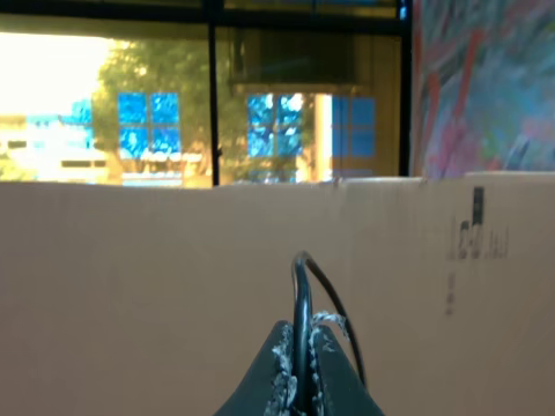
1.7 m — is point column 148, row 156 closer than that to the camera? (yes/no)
no
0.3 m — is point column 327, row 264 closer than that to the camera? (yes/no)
no
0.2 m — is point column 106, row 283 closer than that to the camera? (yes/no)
no
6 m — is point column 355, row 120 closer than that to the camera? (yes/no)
yes
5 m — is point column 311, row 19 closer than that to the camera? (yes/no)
yes
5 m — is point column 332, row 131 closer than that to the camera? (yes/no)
yes
